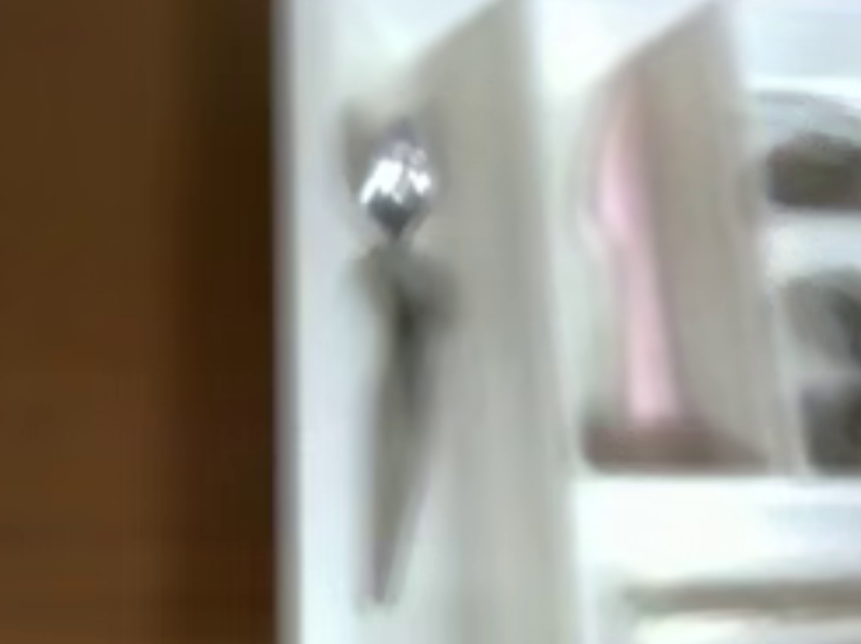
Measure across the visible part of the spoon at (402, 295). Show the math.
Actual size ~ 16.5 cm
Edges: (395, 120), (413, 529)
Size in pixels = sqrt((413 - 395)**2 + (529 - 120)**2) = 409 px
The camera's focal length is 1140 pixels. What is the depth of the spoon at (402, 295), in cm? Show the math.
Distance from the camera = focal length * actual size / size in pixels = 1140 * 16.5 / 409 = 46.0 cm
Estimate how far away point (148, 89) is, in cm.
45.9
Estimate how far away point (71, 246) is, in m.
0.432
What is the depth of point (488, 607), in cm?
41.0
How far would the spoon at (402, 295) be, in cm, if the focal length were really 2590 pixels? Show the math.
Distance from the camera = focal length * actual size / size in pixels = 2590 * 16.5 / 409 = 104.5 cm
